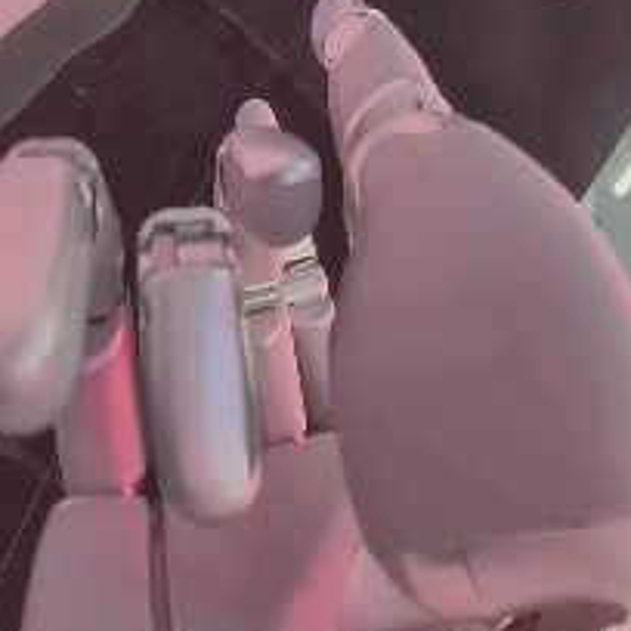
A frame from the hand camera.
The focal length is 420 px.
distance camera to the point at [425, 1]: 35.6 in.
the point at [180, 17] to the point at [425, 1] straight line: 24.4 in.
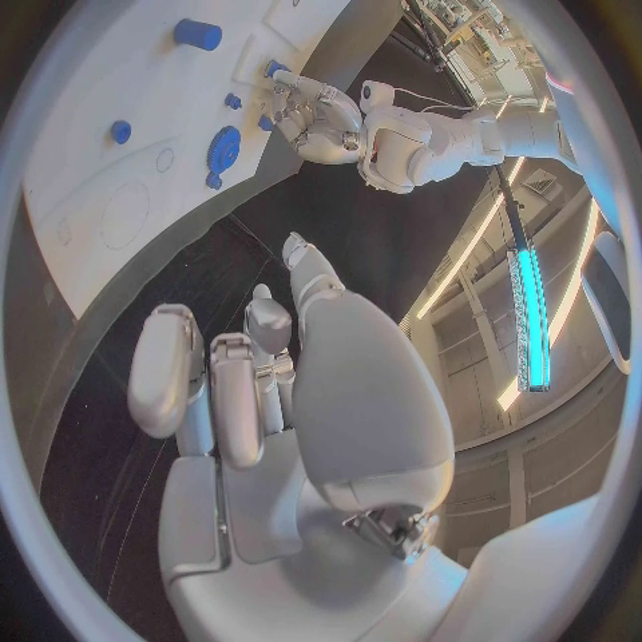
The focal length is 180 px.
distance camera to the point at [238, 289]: 29.5 in.
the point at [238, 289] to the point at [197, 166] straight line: 23.9 in.
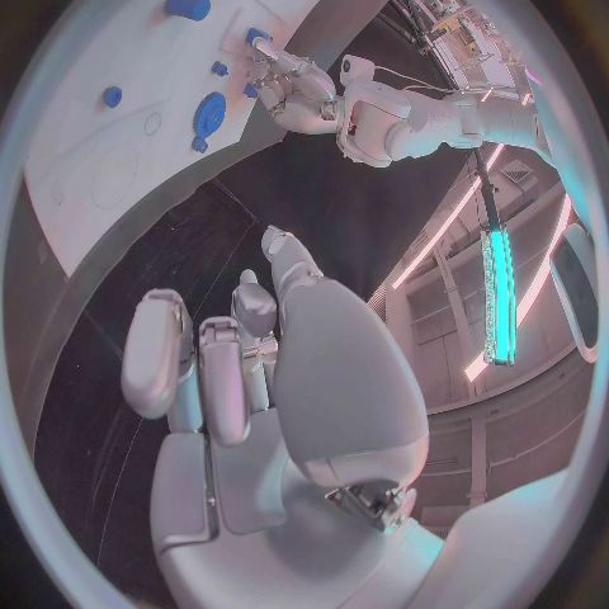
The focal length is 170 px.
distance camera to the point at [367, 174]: 36.1 in.
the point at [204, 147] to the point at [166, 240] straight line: 21.0 in.
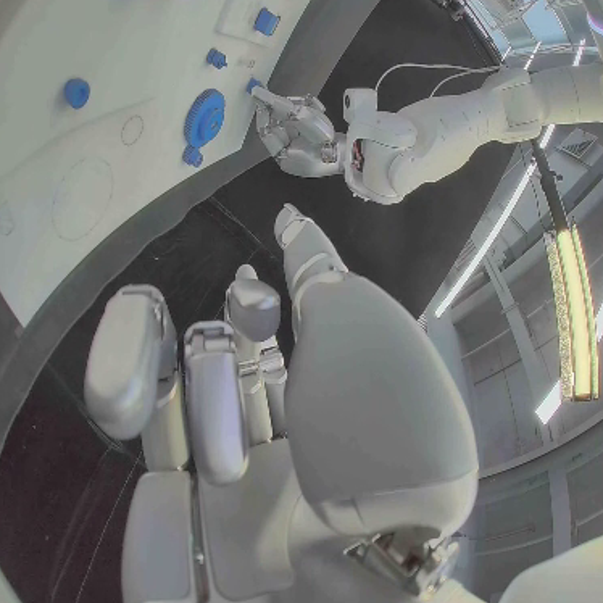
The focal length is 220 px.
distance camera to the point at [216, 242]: 30.2 in.
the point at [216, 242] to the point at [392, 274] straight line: 36.4 in.
